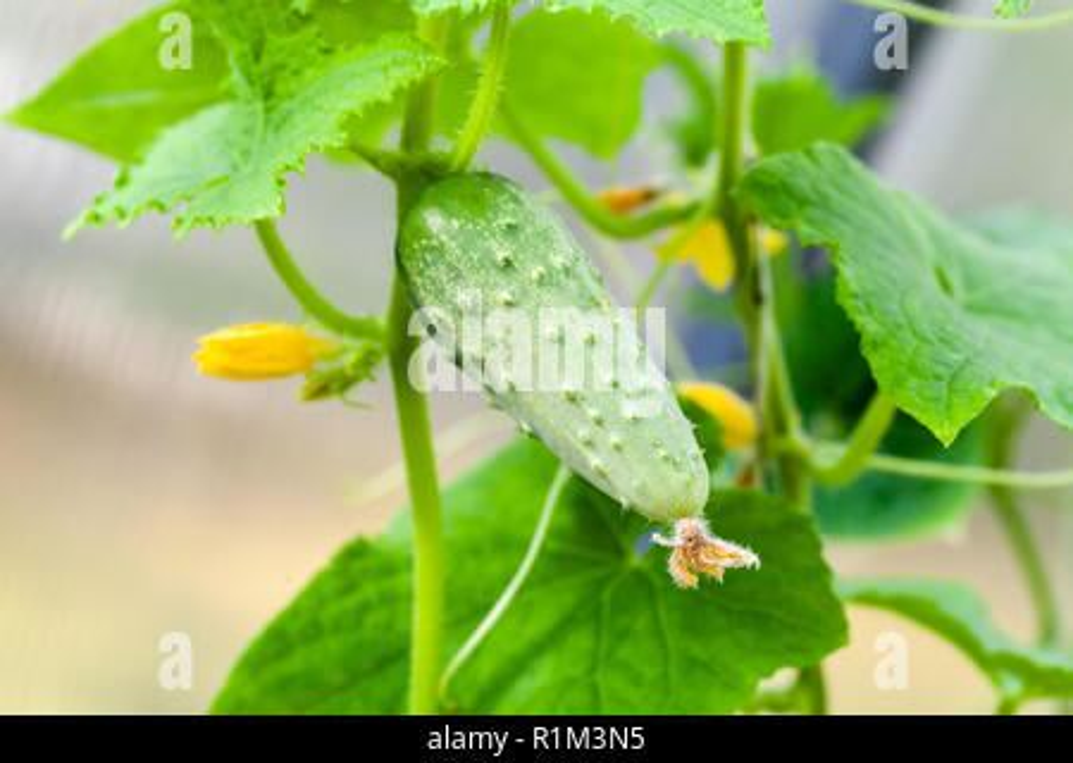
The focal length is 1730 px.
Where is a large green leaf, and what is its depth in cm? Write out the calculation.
Position in the image: (556, 613)
Edges: (246, 652), (828, 590)
Size in pixels = √((828 − 246)² + (652 − 590)²) = 585 px
Physical size ≈ 14.8 cm
Distance = focal length × physical size ÷ size in pixels = 1730 × 14.8 ÷ 585 = 43.8 cm
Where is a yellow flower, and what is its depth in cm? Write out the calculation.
Position in the image: (261, 351)
Edges: (194, 356), (332, 346)
Size in pixels = √((332 − 194)² + (356 − 346)²) = 138 px
Physical size ≈ 3.1 cm
Distance = focal length × physical size ÷ size in pixels = 1730 × 3.1 ÷ 138 = 38.9 cm
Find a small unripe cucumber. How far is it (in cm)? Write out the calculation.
Position in the image: (528, 280)
Edges: (428, 189), (692, 513)
Size in pixels = √((692 − 428)² + (513 − 189)²) = 418 px
Physical size ≈ 8.4 cm
Distance = focal length × physical size ÷ size in pixels = 1730 × 8.4 ÷ 418 = 34.8 cm
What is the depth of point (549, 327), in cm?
34.2
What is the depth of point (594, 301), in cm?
35.1
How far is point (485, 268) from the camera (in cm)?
34.7
